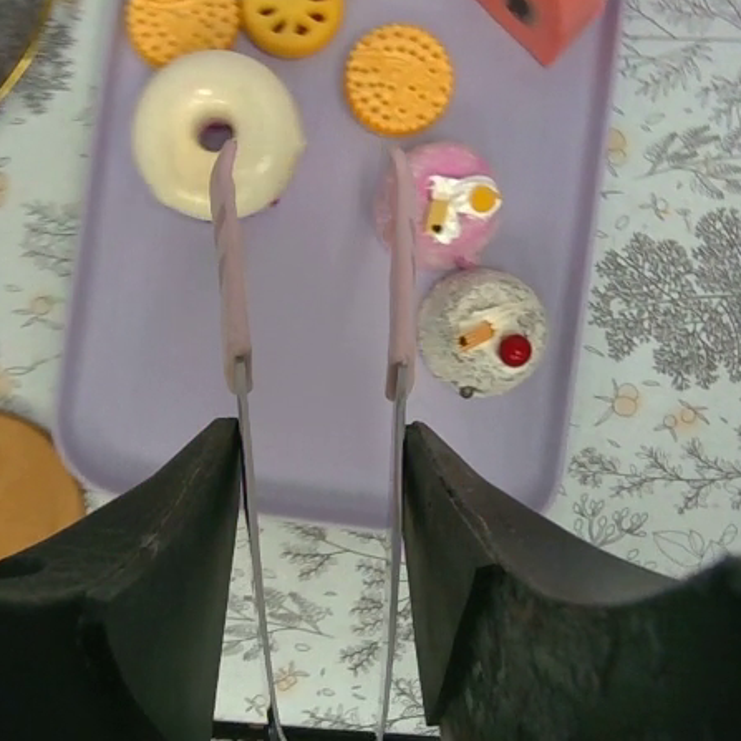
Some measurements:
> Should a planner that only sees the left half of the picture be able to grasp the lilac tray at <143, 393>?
yes
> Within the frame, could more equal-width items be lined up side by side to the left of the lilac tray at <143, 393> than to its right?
no
